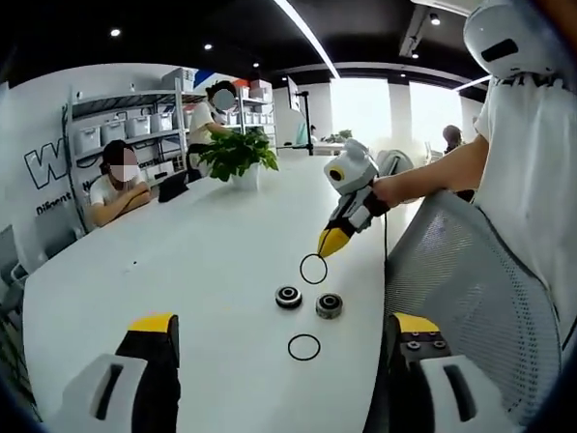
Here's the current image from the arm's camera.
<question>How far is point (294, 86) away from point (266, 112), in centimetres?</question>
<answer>Approximately 287.6 cm.</answer>
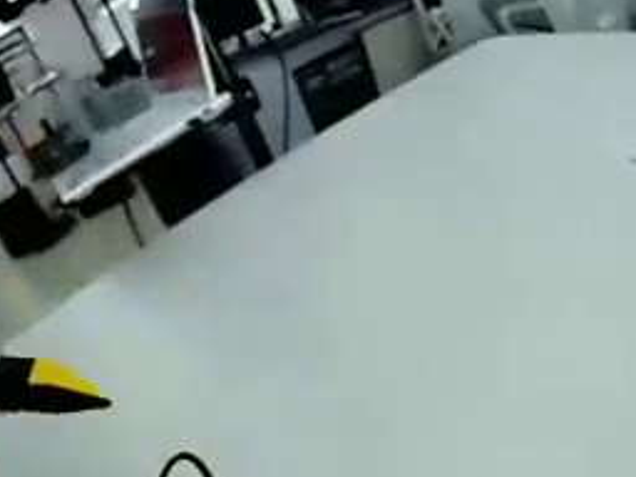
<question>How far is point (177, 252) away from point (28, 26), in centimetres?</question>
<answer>Approximately 521.5 cm.</answer>
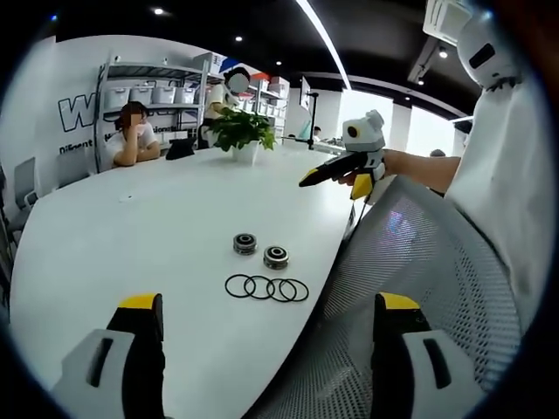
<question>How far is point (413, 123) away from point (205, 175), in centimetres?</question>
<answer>Approximately 604.8 cm.</answer>
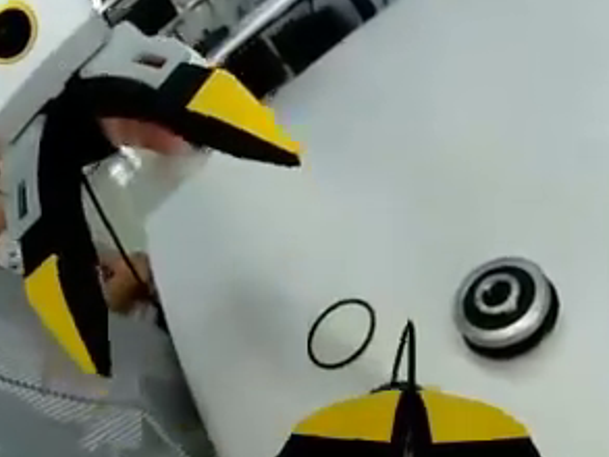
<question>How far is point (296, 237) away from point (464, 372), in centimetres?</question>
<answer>Approximately 18.2 cm.</answer>
